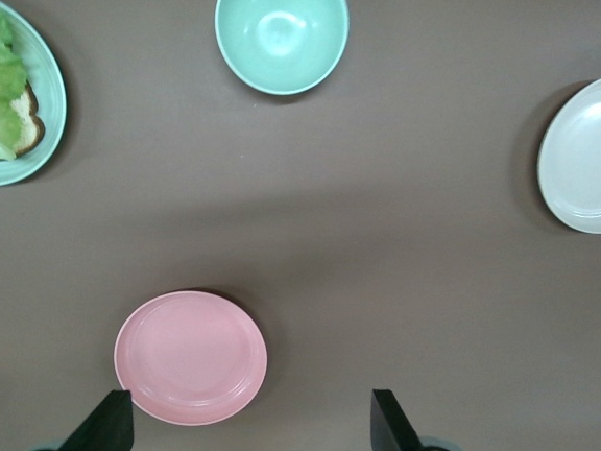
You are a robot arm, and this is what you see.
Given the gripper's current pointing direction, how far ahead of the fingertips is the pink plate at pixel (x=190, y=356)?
Roughly 37.5 cm.

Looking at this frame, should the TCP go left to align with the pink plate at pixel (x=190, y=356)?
Yes

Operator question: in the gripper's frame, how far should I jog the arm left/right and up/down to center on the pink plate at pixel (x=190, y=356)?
11.0 cm left, then 12.2 cm down.

